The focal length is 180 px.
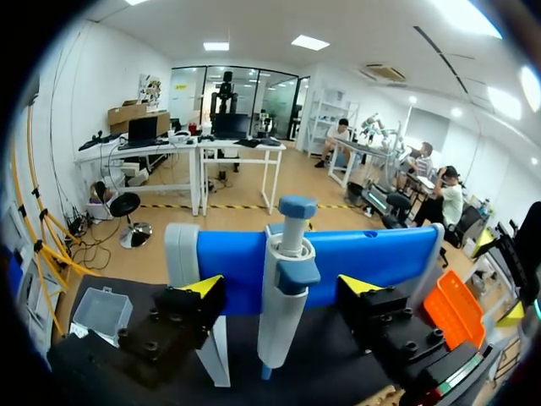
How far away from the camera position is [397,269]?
6.00 inches

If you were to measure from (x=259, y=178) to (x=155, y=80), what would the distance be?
12.078ft

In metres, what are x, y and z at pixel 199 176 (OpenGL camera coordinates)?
(-0.855, 0.376, -1.774)

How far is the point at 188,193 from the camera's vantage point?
6.748ft

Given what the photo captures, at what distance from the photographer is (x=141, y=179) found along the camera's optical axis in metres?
2.016

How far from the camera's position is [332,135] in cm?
347.3

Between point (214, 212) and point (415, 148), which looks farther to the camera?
point (415, 148)

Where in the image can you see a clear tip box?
(101,312)

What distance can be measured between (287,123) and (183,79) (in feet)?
12.053

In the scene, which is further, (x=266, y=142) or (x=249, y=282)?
(x=266, y=142)

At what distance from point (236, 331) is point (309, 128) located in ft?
15.314

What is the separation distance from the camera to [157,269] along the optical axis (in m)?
1.111

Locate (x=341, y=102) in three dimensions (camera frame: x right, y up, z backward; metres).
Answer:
(1.644, 2.858, -3.896)

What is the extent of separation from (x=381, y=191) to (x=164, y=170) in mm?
3524

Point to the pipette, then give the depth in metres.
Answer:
[286, 288], 0.083 metres

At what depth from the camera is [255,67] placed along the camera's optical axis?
13.237 feet

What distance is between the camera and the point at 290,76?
447.7 centimetres

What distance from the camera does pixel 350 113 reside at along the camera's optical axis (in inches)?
160.56
